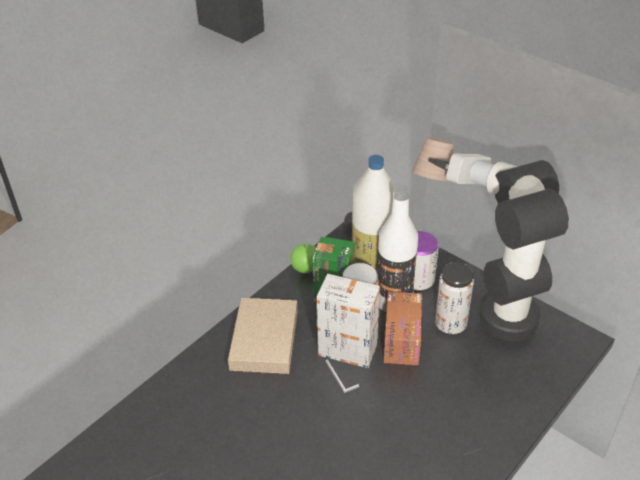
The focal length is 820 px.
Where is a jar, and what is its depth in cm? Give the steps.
Position in the image: (454, 297)
Edges: (438, 295), (470, 300)
Span in the image = sqrt((470 - 438)**2 + (300 - 295)**2) = 32 px
Real span ~ 6.3 cm
Depth = focal length * real span / span in the image = 820 * 6.3 / 32 = 161.4 cm
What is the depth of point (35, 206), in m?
3.18
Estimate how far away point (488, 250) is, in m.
2.17
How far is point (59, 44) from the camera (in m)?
4.11
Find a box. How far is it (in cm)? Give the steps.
Position in the image: (347, 320)
Edges: (318, 319), (377, 322)
Span in the image = sqrt((377 - 318)**2 + (322 - 319)**2) = 59 px
Real span ~ 11.1 cm
Depth = focal length * real span / span in the image = 820 * 11.1 / 59 = 154.3 cm
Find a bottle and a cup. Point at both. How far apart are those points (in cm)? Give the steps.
Bottle: pixel (371, 210), depth ~ 160.2 cm
Cup: pixel (433, 152), depth ~ 175.6 cm
Difference in the image plane ~ 19.3 cm
Depth difference = 175.6 - 160.2 = 15.4 cm
Distance = sqrt(difference in the image plane**2 + depth difference**2) = sqrt(19.3**2 + 15.4**2) = 24.7 cm
